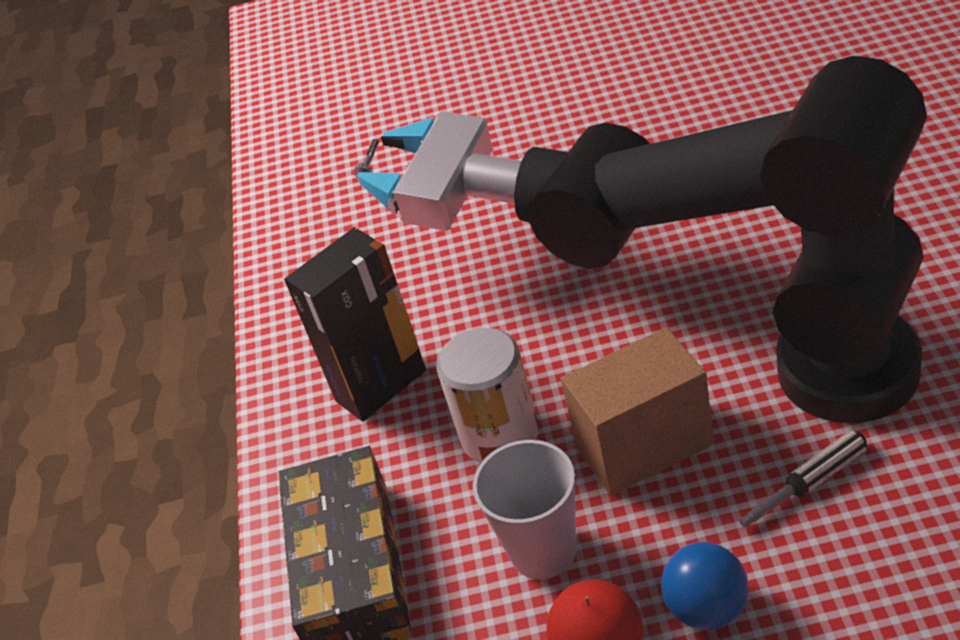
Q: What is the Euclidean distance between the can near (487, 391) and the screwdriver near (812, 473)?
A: Going straight from the can near (487, 391) to the screwdriver near (812, 473) covers 11.0 inches.
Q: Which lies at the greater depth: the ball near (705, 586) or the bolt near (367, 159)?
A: In this photo, of the ball near (705, 586) and the bolt near (367, 159), the more distant one is the bolt.
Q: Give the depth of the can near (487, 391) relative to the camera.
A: The camera is separated from the can near (487, 391) by 42.1 inches.
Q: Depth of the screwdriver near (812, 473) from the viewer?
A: The distance from the camera to the screwdriver near (812, 473) is 41.1 inches.
